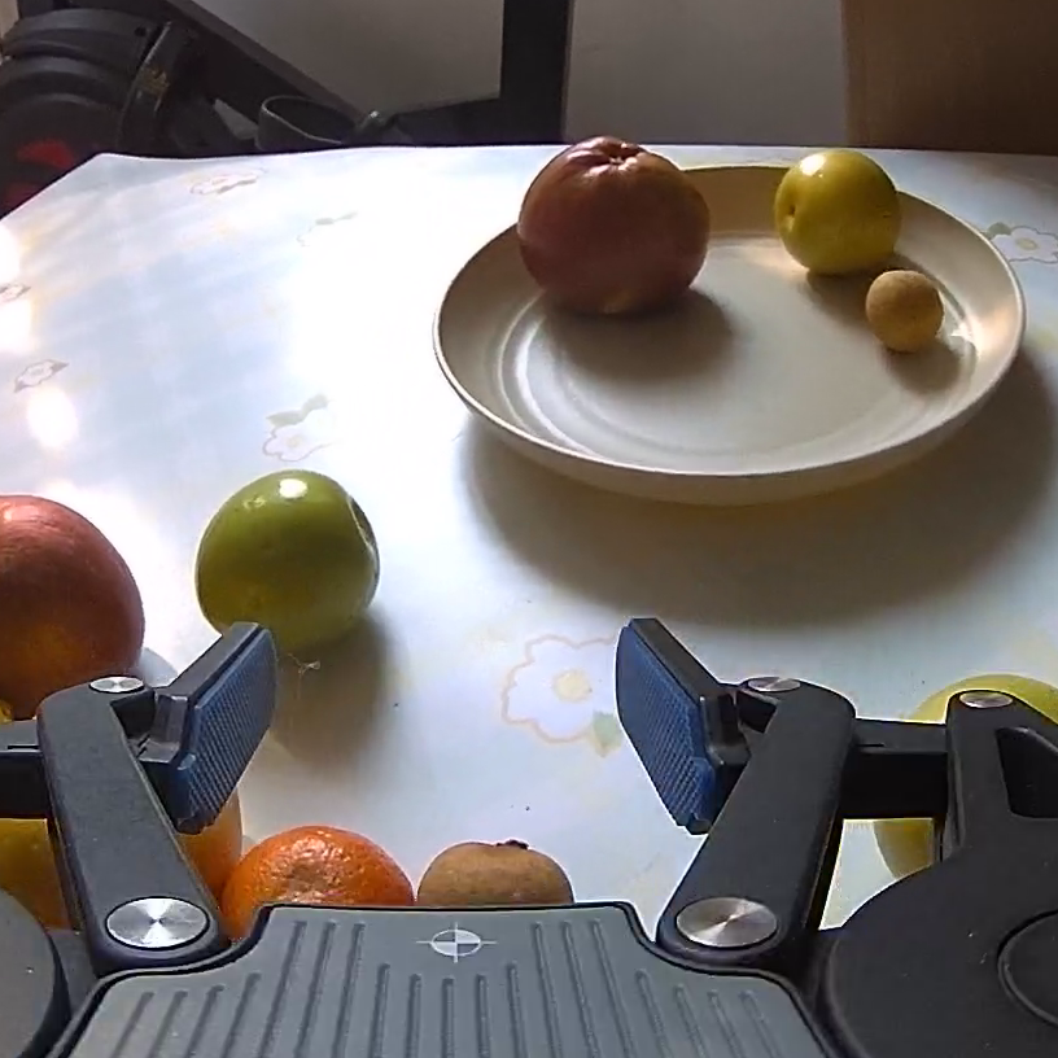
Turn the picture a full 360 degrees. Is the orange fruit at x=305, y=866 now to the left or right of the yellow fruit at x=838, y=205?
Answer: left
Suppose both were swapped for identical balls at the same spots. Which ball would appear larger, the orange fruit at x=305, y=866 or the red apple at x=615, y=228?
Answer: the orange fruit
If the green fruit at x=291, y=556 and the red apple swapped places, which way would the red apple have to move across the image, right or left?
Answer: left
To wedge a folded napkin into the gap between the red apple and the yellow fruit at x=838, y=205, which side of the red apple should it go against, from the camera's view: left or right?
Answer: right
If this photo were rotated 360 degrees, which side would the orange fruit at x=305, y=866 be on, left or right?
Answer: left
